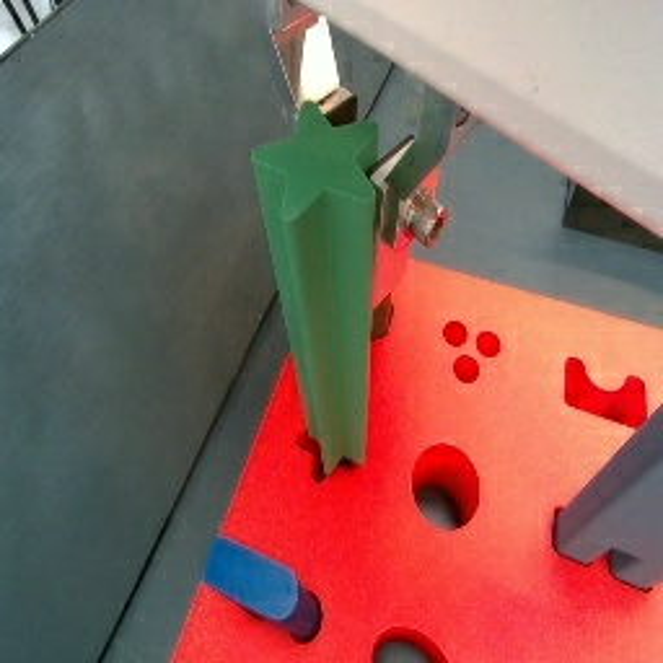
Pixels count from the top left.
How far from the camera would you say the point at column 151, row 53 is?

About 30.0 cm

Quick one: the point at column 356, row 73 or the point at column 340, row 485, which is farther out from the camera?

The point at column 356, row 73

how far the point at column 558, row 322 from the point at column 151, row 53

About 31.8 cm

If you measured from the camera, would the point at column 203, row 94 or the point at column 356, row 260 be closer?

The point at column 356, row 260

